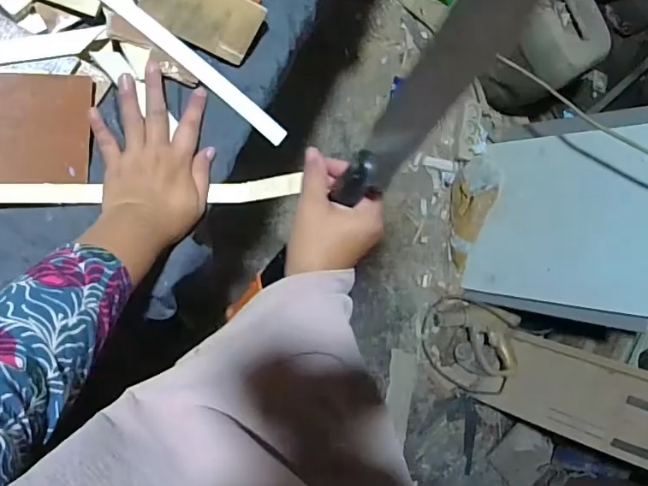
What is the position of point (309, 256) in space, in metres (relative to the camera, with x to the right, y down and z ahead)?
(-0.011, 0.009, 0.386)

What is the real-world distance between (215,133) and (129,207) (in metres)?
0.11

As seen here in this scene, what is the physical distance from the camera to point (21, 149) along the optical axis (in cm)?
38.3

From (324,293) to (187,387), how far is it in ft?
0.39

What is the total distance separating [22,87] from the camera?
0.37 meters

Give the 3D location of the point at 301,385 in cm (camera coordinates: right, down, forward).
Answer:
(-1.3, 10.4, 37.7)

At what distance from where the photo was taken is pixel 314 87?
1.27 metres

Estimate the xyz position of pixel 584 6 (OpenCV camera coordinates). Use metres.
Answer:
(0.680, -0.525, 1.074)

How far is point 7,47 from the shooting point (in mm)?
372

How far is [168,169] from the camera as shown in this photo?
0.42 meters

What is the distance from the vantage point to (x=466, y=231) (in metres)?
1.32

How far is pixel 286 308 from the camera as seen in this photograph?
37.6 centimetres

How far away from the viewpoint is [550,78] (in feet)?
3.55

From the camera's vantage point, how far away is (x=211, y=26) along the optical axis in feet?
1.42

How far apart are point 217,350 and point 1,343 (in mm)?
172
